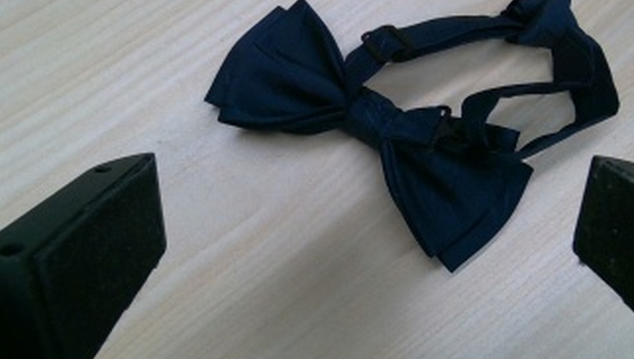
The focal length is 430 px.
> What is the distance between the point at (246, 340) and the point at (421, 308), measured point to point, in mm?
64 millimetres
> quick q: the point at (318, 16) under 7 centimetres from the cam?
nope
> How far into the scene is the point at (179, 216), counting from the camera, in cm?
16.3 centimetres
